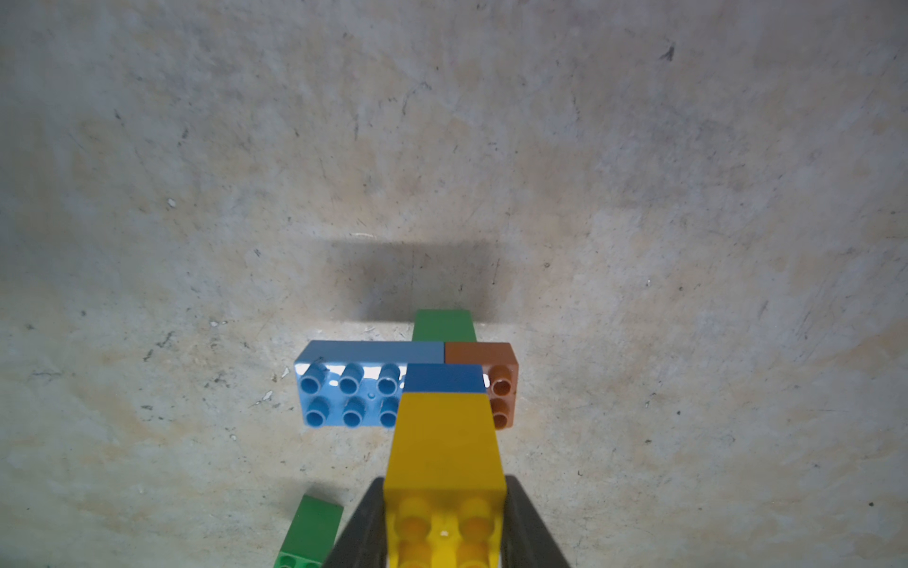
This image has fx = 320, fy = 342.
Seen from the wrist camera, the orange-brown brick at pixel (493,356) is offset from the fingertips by two centimetres right.
